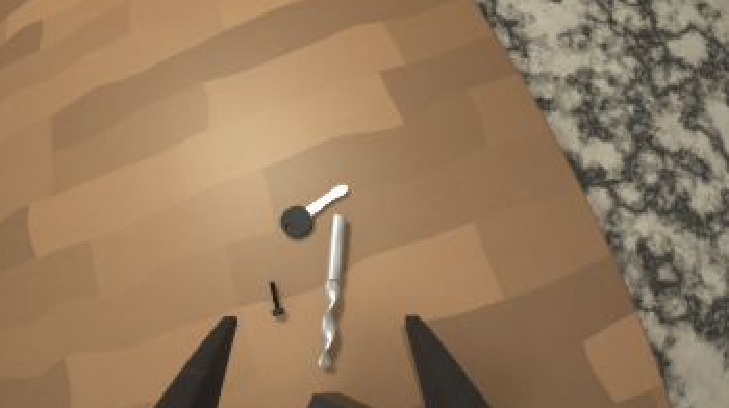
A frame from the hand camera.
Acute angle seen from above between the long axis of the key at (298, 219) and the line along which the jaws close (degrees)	41 degrees
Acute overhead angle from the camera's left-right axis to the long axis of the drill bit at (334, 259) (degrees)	86 degrees
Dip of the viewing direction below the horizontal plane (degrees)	69 degrees
